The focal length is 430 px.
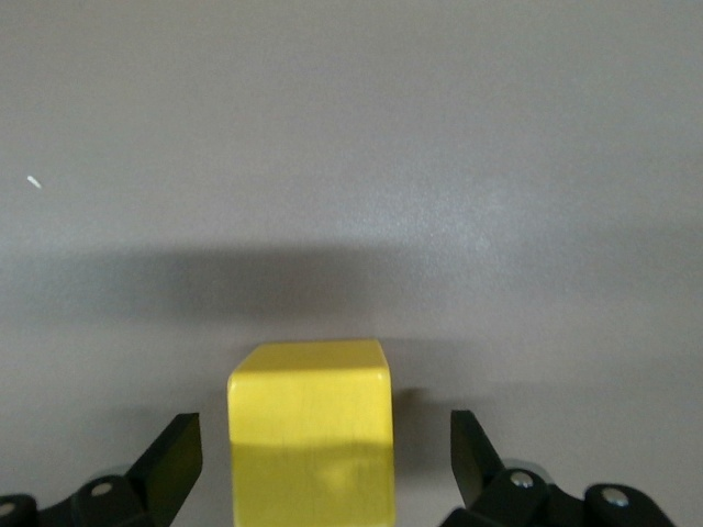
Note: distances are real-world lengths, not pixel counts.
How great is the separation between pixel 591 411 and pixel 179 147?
0.200m

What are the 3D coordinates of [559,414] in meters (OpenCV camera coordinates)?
(0.085, 0.062, 0.174)

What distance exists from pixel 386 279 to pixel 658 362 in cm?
11.8

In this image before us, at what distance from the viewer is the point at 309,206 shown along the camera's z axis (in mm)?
172

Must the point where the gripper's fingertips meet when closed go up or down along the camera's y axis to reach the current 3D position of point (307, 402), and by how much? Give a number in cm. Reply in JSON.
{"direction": "up", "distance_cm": 1.9}

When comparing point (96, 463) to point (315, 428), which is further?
point (96, 463)

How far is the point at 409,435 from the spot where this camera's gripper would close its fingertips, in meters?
0.037

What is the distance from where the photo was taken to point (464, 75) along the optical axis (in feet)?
0.563

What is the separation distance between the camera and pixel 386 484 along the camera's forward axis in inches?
4.98

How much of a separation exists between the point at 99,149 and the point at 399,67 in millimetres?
126

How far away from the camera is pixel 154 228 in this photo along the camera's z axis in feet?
0.561

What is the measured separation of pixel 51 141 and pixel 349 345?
145mm

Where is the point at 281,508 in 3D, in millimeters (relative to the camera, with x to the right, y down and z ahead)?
(-22, 73, 126)

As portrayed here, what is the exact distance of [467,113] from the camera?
0.564 feet

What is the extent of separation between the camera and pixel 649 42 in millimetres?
172

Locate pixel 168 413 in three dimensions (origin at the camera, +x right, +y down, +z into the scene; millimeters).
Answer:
(-76, 60, 172)

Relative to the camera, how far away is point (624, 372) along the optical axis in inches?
6.86

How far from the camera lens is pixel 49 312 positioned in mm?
171

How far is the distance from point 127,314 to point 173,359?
26 mm

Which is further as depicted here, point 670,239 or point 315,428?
point 670,239

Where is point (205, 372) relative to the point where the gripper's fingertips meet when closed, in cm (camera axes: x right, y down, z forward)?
(-4.9, -1.6, 0.8)

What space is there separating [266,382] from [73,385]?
0.327 feet

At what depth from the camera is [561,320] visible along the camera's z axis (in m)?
0.174

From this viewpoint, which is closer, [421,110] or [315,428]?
[315,428]

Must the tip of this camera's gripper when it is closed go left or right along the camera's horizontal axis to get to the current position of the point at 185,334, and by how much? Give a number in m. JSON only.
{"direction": "left", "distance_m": 0.058}
